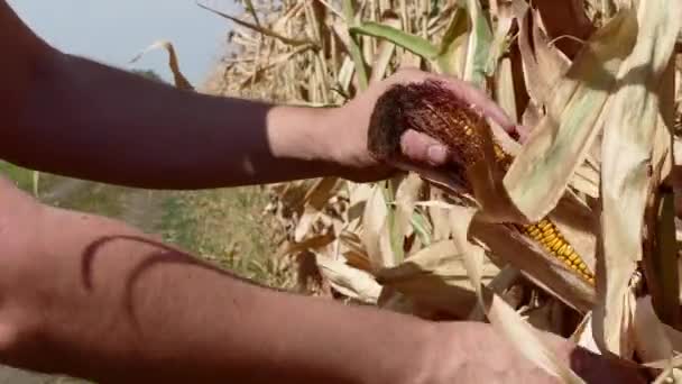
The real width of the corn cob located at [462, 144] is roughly 0.05 meters.
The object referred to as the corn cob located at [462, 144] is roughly 0.23 meters long.
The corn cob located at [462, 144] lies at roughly 1.56 meters from the camera.
